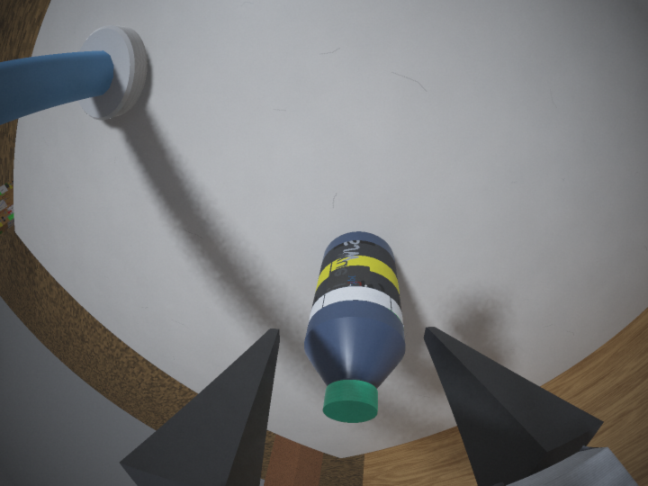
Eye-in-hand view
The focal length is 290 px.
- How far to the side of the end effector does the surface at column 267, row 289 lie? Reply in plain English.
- The side-to-side move that centers the gripper on the surface at column 267, row 289 is 7.0 centimetres to the left.
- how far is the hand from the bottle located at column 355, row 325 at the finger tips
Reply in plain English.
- The bottle located at column 355, row 325 is located 1.8 centimetres from the end effector's fingertips.
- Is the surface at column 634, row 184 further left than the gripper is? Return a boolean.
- false
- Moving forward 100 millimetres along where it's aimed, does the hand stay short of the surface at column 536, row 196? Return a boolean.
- false
